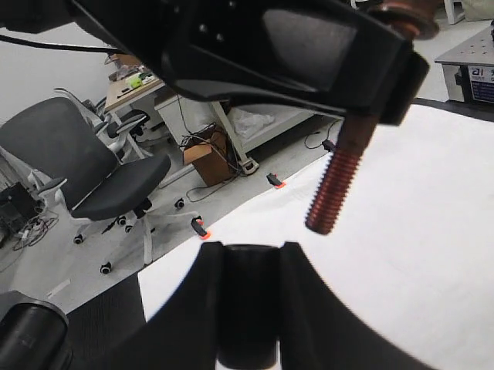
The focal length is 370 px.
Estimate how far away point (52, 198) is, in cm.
194.3
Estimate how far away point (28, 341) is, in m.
0.359
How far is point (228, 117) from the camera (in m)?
2.416
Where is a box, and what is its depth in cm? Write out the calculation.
Position in the image: (211, 166)
Opposite edges: (202, 141), (212, 185)
Apparent span = sqrt((212 - 202)^2 + (185 - 141)^2) = 45 px
Actual span: about 28.3 cm
Distance from the camera = focal length * actual span / apparent span = 370 * 28.3 / 45 = 232.7 cm
